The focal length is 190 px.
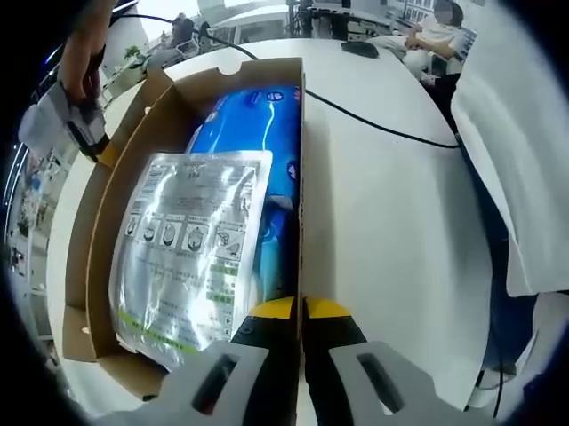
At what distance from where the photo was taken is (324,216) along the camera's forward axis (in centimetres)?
17.2

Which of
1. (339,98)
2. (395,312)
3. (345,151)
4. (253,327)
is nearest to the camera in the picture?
(253,327)

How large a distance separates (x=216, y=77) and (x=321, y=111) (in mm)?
144

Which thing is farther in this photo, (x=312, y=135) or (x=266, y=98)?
(x=312, y=135)

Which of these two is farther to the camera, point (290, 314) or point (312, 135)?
point (312, 135)

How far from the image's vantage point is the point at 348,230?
6.51 inches

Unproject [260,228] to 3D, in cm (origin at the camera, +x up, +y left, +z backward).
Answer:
(-0.7, 2.0, -10.8)

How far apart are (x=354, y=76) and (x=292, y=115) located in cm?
24.8

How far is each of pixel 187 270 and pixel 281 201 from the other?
73mm

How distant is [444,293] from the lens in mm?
135

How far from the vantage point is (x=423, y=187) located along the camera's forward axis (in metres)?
0.178

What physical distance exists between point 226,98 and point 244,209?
5.44 inches

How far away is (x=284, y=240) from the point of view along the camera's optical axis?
11.4 centimetres

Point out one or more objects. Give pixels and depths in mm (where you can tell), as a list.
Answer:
- silvery printed soft pouch (187,257): 97 mm
- brown cardboard shoe box (297,133)
- black cable (382,129)
- table (390,231): 163 mm
- blue plastic pack (267,124): 137 mm

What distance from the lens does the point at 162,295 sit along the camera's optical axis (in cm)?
8.7

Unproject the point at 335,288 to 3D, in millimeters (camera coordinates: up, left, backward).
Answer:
(-61, -34, -147)

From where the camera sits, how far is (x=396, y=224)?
16.5 centimetres

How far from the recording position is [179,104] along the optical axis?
161 mm
